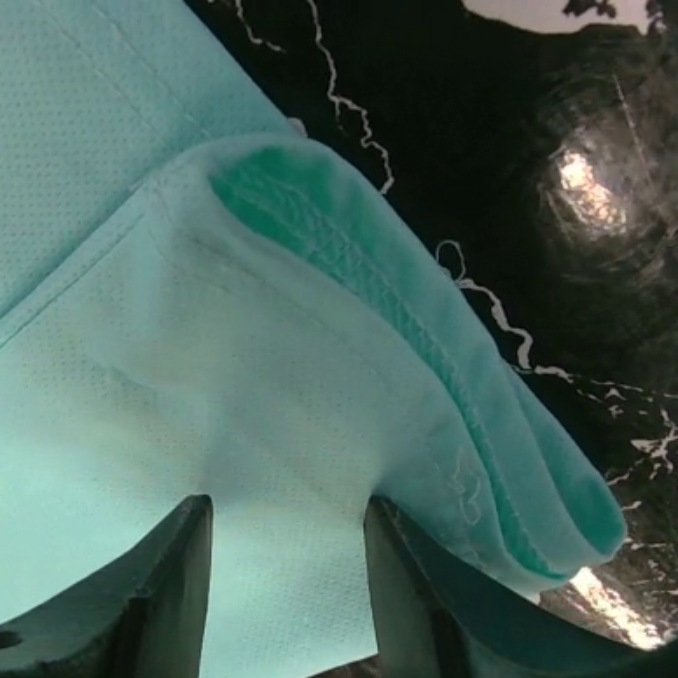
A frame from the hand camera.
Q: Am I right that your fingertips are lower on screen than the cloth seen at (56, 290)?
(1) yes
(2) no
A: (1) yes
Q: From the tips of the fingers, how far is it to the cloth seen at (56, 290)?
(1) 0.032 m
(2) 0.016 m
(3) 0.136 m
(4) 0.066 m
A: (4) 0.066 m
